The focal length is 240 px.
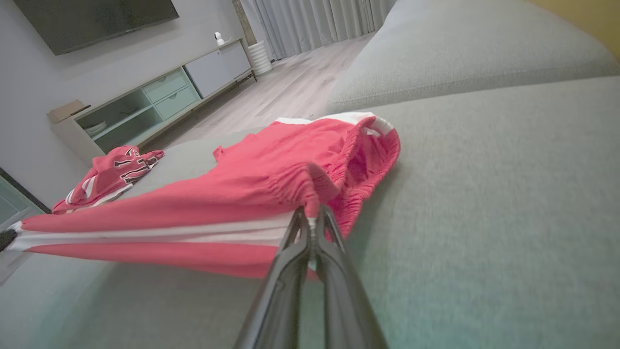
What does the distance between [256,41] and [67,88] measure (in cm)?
216.8

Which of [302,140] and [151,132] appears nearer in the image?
[302,140]

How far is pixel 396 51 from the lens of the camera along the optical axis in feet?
1.98

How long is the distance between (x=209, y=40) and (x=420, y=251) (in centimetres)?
338.8

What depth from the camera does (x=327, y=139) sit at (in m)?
0.24

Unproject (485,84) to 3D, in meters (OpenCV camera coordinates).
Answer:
(0.319, -0.201, 0.426)

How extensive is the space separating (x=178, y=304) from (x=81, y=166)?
2297mm

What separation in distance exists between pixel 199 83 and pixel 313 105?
1297 millimetres

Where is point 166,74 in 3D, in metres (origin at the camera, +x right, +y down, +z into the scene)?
(-1.203, -1.004, 1.963)

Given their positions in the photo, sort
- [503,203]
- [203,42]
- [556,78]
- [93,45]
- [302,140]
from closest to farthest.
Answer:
1. [503,203]
2. [302,140]
3. [556,78]
4. [93,45]
5. [203,42]

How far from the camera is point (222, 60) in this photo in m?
2.47

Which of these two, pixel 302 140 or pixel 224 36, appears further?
pixel 224 36

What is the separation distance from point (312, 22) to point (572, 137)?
386.7cm

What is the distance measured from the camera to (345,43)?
9.912 feet

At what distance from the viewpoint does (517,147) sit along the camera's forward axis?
7.72 inches

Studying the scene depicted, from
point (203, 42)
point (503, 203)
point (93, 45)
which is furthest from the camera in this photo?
point (203, 42)

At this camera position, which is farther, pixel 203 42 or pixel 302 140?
pixel 203 42

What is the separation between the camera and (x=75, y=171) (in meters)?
1.74

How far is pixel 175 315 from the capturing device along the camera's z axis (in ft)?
0.63

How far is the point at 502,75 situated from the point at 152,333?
0.61 meters

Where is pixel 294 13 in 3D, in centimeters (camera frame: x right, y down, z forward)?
(-22.5, -251.5, 327.4)

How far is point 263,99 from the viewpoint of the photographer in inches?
85.22

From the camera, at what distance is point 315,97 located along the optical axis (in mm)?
1729
